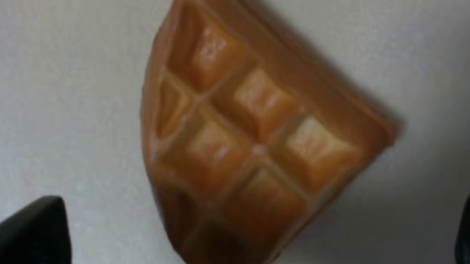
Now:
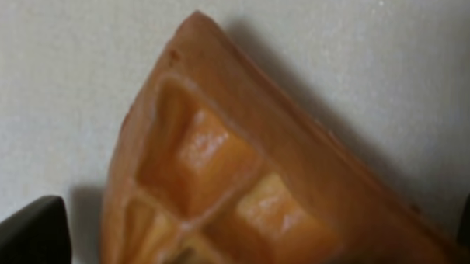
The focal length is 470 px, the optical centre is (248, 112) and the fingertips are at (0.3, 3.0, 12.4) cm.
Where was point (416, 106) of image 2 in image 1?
[361, 30]
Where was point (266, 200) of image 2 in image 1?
[253, 89]
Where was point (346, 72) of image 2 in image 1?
[309, 8]
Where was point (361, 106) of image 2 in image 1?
[321, 32]
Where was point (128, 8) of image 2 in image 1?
out of view
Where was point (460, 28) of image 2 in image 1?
out of view
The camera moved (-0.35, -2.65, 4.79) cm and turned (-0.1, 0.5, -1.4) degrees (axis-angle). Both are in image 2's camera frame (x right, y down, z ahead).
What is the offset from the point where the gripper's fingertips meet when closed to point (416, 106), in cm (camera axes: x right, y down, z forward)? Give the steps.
Match in image 1: (361, 30)
Lens distortion: small
With the camera's turn undone = (361, 30) rotated by (0.1, -0.5, 1.4) degrees = (359, 32)
Parallax in y = 32 - 106 = -74 px
Pixels from centre = 32 - 112 = -80 px
Depth = (focal length · move down - pixels from centre · move ahead) / parallax = (470 · (-2.65) - (-80) · 4.79) / (-74) = (-1245.5 - (-383.2)) / (-74) = -862.3 / (-74) = 11.7 cm
Right of the camera = (x - centre x) · depth / focal length = (416 - 248) · 11.7 / 470 = 4.2 cm
Down from the camera = (y - centre y) · depth / focal length = (106 - 112) · 11.7 / 470 = -0.1 cm
From the fingertips = (right, down, depth) - fingertips = (4.2, -0.1, 11.7) - (0.3, 3.0, 12.4) = (3.9, -3.1, -0.7) cm
Between the fingers? no
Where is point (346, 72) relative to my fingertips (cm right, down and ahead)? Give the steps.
Match in image 1: (309, 8)
Lens distortion: small
With the camera's turn undone = (309, 8) rotated by (0.1, -0.5, 1.4) degrees = (307, 9)
Parallax in y = 9 - 72 = -63 px
Pixels from centre = 9 - 112 = -103 px
Depth = (focal length · move down - pixels from centre · move ahead) / parallax = (470 · (-2.65) - (-103) · 4.79) / (-63) = (-1245.5 - (-493.37)) / (-63) = -752.13 / (-63) = 11.9 cm
Right of the camera = (x - centre x) · depth / focal length = (346 - 248) · 11.9 / 470 = 2.5 cm
Down from the camera = (y - centre y) · depth / focal length = (72 - 112) · 11.9 / 470 = -1.0 cm
From the fingertips = (right, down, depth) - fingertips = (2.5, -1.0, 11.9) - (0.3, 3.0, 12.4) = (2.2, -4.0, -0.5) cm
Between the fingers? no
